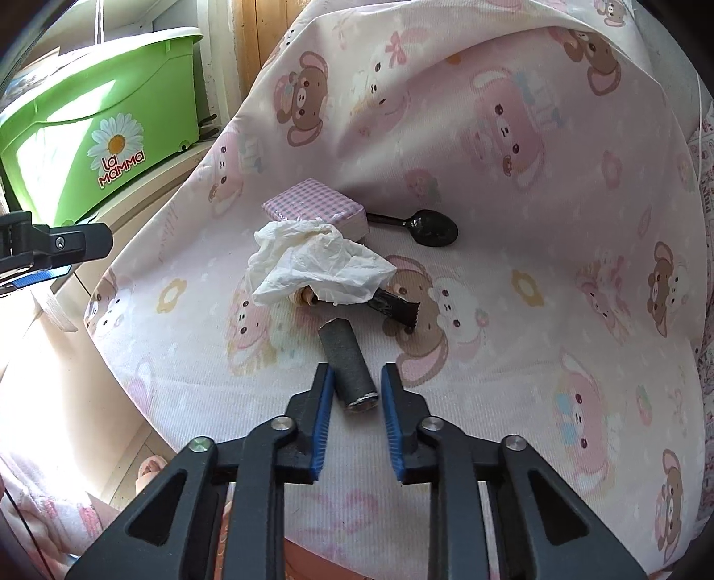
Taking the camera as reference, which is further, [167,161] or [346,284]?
[167,161]

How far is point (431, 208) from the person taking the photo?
20.3 centimetres

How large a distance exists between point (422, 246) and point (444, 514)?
187 mm

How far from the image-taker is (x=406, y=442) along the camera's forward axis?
0.236 ft

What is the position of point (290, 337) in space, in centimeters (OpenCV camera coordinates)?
(-3.7, 2.1, 15.1)

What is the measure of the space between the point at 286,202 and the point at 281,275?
9.1 cm

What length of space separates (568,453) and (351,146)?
26.4 cm

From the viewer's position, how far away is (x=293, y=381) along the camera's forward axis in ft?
0.435

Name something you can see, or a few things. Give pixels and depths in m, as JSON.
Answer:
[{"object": "dark tube", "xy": [348, 368], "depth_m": 0.125}, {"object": "bed", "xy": [512, 356], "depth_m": 0.138}]

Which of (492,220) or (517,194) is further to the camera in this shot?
(492,220)

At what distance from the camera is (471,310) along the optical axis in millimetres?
162

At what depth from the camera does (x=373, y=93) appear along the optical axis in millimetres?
156

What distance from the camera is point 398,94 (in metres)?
0.155

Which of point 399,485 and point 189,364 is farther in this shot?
point 189,364

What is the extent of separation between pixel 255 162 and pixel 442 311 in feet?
0.697

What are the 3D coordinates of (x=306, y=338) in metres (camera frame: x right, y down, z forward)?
(-0.028, 0.021, 0.151)

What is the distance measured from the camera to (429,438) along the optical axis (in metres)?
0.072

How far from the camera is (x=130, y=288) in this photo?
0.181 metres
